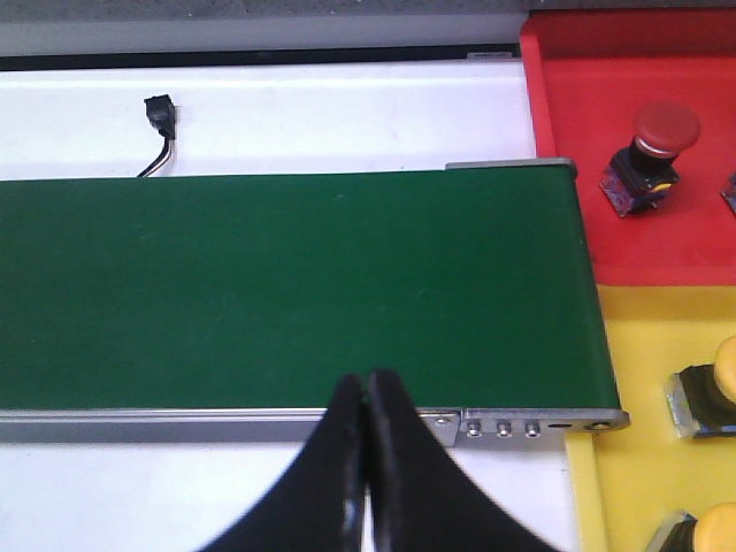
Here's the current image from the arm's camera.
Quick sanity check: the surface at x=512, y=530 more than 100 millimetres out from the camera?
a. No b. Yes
a

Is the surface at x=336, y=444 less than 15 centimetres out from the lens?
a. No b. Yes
b

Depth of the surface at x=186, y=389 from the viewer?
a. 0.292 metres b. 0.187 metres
a

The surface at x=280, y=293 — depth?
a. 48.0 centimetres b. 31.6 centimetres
b

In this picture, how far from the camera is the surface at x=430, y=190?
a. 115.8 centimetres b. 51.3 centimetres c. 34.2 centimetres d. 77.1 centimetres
c

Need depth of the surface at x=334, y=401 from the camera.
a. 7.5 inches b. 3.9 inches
b

